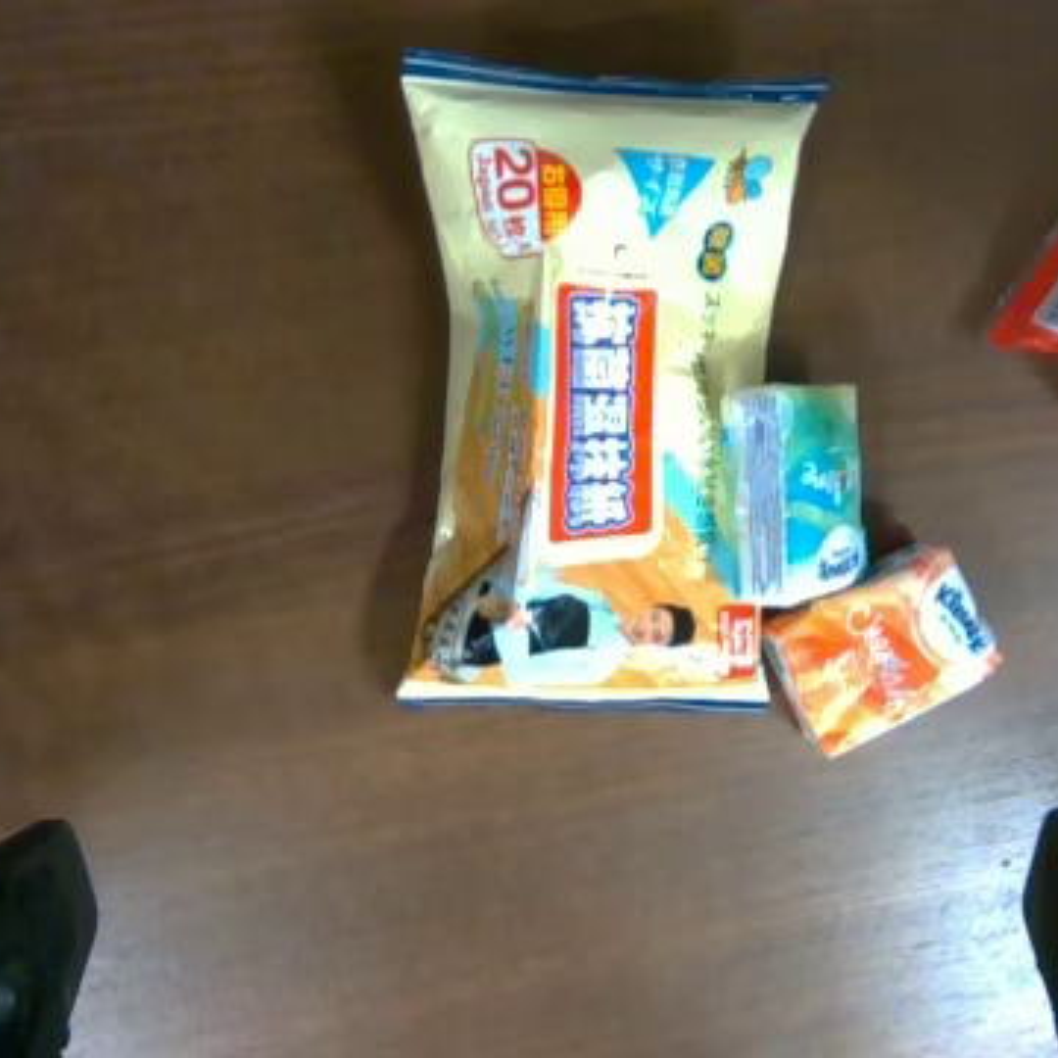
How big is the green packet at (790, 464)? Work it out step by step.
Real size ≈ 7.2 cm
Edge pixels: (790, 386), (790, 603)
Apparent size = 603 − 386 = 217 px
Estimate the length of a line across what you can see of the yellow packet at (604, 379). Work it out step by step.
Real size ≈ 20.9 cm
Edge pixels: (595, 703), (614, 80)
Apparent size = √((614 − 595)² + (703 − 80)²) = 623 px
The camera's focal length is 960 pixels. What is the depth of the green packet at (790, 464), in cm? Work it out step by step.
Depth = focal length × real size / apparent size = 960 × 7.2 / 217 = 31.9 cm
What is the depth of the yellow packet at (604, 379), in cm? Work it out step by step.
Depth = focal length × real size / apparent size = 960 × 20.9 / 623 = 32.2 cm
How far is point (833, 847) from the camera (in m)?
0.382
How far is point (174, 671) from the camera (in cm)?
35.1
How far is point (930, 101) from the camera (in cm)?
35.5
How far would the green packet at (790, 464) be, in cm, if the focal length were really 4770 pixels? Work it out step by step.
Depth = focal length × real size / apparent size = 4770 × 7.2 / 217 = 158.3 cm
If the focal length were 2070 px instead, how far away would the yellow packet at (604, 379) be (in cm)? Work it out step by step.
Depth = focal length × real size / apparent size = 2070 × 20.9 / 623 = 69.4 cm
